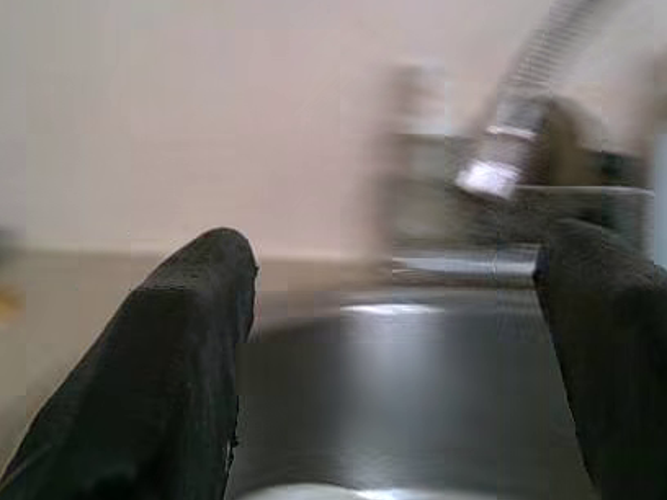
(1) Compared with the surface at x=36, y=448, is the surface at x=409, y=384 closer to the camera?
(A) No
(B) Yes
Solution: A
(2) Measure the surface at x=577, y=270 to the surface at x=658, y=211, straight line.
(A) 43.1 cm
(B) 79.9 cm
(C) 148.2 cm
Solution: A
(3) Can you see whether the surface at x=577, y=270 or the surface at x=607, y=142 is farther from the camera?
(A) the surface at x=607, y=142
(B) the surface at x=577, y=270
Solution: A
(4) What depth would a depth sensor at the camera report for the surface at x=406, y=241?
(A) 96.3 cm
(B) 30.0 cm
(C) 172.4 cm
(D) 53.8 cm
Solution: D
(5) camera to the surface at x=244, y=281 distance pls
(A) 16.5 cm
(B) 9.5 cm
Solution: B
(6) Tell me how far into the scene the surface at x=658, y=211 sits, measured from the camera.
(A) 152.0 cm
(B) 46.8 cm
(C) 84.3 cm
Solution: B
